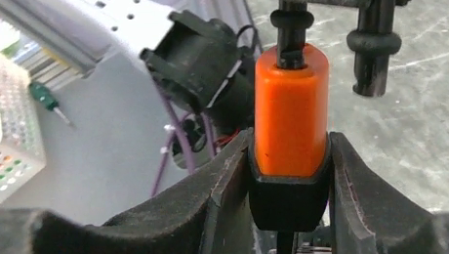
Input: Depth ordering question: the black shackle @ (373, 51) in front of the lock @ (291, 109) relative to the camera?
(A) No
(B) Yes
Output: (B) Yes
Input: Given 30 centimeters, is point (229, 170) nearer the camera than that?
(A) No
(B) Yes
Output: (B) Yes
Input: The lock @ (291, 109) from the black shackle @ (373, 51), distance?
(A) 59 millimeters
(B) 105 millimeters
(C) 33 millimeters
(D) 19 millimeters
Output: (C) 33 millimeters
